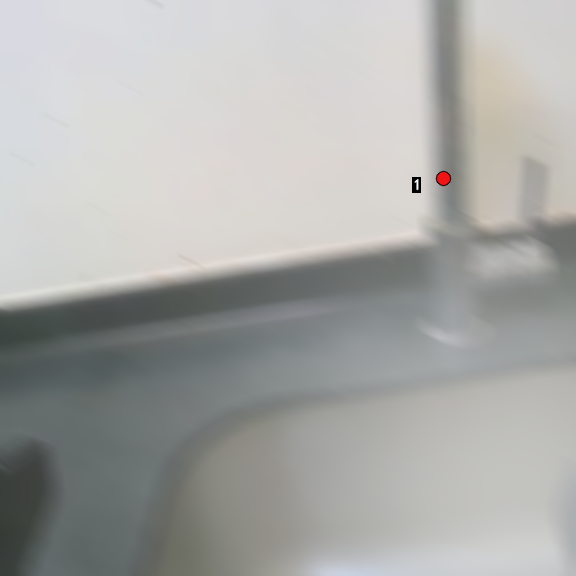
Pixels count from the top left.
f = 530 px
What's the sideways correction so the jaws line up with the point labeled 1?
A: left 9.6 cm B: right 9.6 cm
B
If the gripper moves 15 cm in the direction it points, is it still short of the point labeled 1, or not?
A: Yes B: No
A
